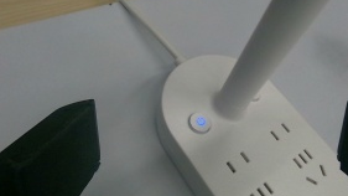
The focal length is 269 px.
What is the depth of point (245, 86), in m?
0.164
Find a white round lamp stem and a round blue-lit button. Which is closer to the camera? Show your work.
White round lamp stem: at (268, 37), depth: about 13.3 cm
Round blue-lit button: at (200, 121), depth: about 18.4 cm
Depths: 13.3 < 18.4
Closer: white round lamp stem
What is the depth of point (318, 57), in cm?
30.3
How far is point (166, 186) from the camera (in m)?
0.186
